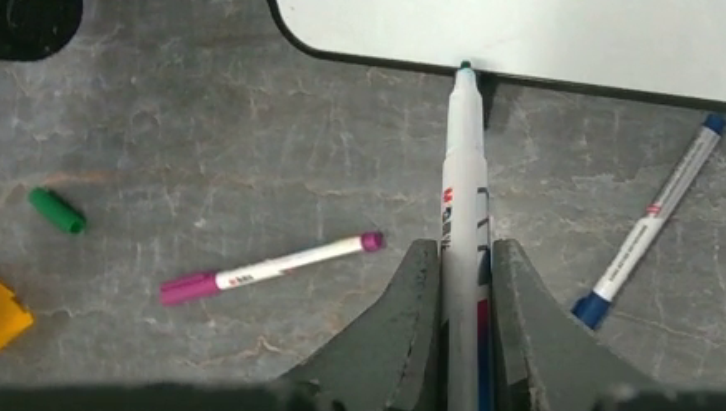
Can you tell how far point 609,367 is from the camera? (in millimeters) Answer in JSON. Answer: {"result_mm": 80}
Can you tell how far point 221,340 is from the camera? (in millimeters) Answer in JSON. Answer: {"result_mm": 430}
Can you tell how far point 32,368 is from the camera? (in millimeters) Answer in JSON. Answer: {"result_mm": 492}
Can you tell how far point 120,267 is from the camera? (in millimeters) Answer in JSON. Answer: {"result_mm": 468}
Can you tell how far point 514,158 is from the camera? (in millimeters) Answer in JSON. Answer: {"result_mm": 358}
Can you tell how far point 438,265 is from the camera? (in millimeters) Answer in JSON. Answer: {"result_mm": 126}
